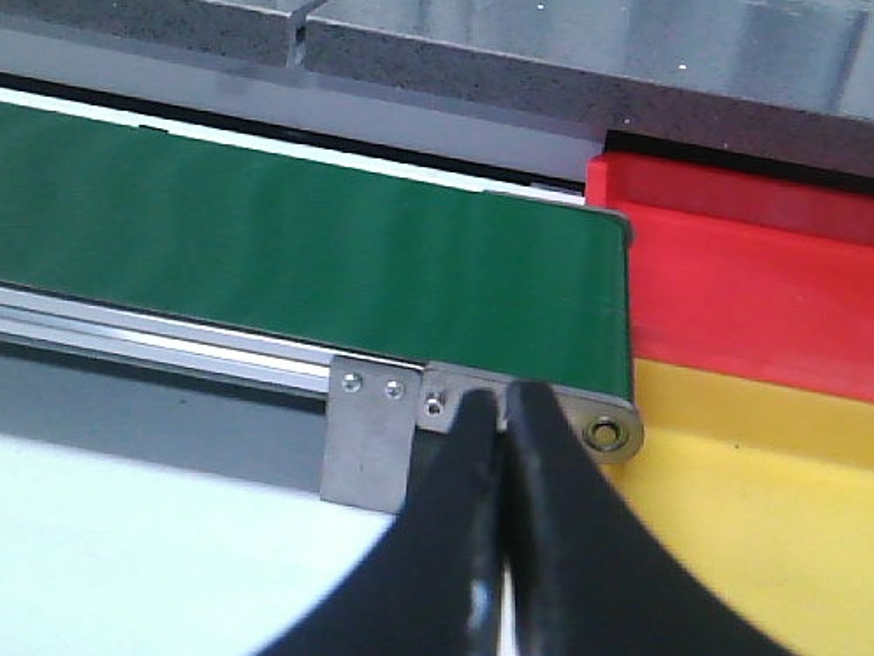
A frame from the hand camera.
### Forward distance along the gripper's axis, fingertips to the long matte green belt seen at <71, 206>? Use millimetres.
roughly 250 millimetres

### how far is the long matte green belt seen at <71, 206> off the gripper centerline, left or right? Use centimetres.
18.8 centimetres left

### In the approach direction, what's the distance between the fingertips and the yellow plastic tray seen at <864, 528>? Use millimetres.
roughly 199 millimetres

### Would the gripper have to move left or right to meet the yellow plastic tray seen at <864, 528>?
right

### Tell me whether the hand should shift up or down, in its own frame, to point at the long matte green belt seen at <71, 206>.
down

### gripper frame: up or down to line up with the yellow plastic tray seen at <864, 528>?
down

